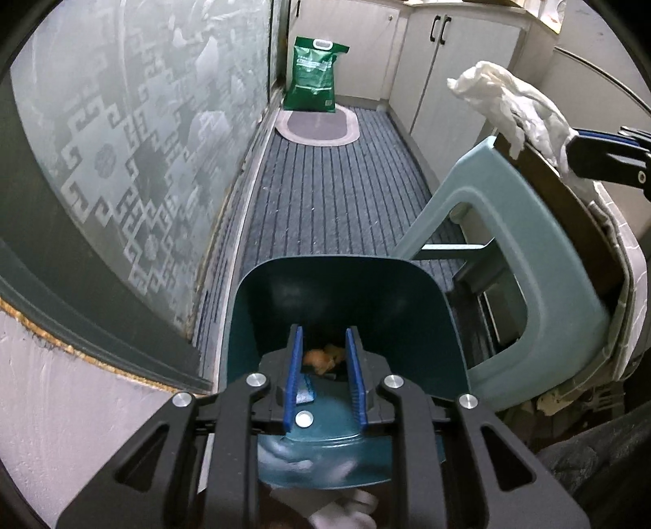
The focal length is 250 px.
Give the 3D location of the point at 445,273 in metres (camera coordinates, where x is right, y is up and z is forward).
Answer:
(0.336, -0.010, 0.630)

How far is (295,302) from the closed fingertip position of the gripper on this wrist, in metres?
0.187

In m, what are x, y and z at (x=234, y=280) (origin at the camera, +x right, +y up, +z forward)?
(-0.192, -0.025, 0.516)

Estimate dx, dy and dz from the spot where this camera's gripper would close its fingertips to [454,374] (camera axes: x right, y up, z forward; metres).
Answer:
(0.135, -0.073, 0.084)

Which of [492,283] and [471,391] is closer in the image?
[471,391]

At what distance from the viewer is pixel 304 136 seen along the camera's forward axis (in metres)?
0.932

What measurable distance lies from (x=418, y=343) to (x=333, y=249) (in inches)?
14.92

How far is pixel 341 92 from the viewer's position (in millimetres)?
1137

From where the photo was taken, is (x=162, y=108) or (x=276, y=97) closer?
(x=162, y=108)

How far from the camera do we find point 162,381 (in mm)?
205

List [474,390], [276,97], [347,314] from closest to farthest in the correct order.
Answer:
[474,390] → [347,314] → [276,97]

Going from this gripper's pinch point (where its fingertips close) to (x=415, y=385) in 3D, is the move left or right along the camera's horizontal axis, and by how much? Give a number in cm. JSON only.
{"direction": "right", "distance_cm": 3.1}

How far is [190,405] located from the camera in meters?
0.061

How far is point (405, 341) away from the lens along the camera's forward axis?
32.0cm

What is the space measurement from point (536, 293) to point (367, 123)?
120.7cm

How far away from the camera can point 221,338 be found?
1.394 ft

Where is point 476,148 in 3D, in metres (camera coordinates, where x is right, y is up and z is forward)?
(0.167, 0.132, 0.212)

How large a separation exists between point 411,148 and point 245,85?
73.8 centimetres

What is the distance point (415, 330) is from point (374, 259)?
11.2 cm

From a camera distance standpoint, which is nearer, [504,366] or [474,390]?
[504,366]

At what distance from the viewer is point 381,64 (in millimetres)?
968

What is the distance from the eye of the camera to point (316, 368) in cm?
44.4

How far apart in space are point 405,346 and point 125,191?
37.9cm

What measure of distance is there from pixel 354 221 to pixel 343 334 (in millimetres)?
369

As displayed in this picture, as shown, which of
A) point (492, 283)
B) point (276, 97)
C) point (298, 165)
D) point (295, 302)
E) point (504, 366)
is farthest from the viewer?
point (276, 97)

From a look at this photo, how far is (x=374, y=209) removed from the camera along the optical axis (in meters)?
0.729

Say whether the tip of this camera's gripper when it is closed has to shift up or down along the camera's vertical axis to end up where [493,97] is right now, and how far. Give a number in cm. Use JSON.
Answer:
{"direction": "up", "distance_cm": 9.5}
